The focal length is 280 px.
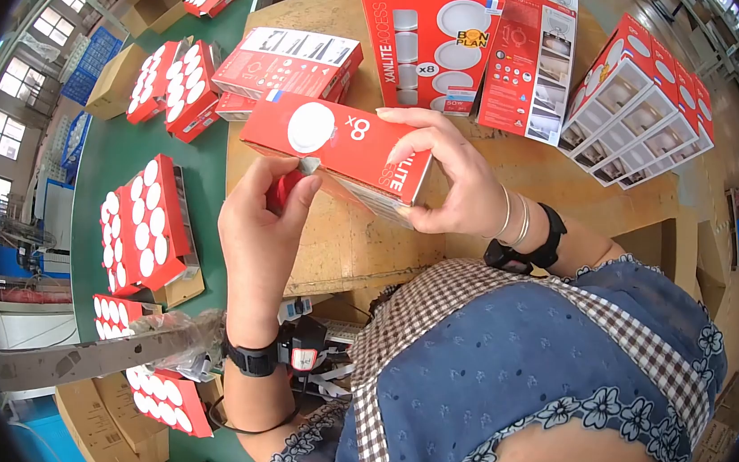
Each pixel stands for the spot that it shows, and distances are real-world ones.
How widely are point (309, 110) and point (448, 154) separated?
0.130 meters

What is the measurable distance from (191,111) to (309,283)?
55.9 centimetres

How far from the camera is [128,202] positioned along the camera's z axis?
57.1cm

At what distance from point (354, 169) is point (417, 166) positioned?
5.1 centimetres

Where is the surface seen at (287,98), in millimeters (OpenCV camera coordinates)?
(-80, -128, 236)

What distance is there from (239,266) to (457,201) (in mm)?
182

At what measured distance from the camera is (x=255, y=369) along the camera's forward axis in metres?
0.216

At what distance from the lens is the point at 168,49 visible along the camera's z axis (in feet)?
2.169

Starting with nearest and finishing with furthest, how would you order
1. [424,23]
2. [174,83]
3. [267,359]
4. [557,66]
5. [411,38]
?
1. [267,359]
2. [424,23]
3. [411,38]
4. [557,66]
5. [174,83]

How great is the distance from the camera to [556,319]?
0.154m

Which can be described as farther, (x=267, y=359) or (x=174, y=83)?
(x=174, y=83)

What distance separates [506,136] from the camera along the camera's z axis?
509 millimetres

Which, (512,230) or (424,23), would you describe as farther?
(424,23)

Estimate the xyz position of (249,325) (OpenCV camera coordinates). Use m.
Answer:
(-0.100, 0.079, 0.203)

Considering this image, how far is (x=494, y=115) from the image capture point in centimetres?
45.5

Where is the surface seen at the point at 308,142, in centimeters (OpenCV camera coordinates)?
(-5.4, -7.7, 22.9)

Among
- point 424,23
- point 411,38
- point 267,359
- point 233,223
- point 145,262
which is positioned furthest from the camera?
point 145,262

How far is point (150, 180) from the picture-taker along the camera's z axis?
0.556m

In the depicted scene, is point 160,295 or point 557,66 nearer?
point 557,66

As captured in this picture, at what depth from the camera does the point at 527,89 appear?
0.415 metres

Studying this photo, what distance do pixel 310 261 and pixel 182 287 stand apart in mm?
411

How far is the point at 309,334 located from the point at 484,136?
0.505 metres

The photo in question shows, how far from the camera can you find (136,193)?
56.7 centimetres
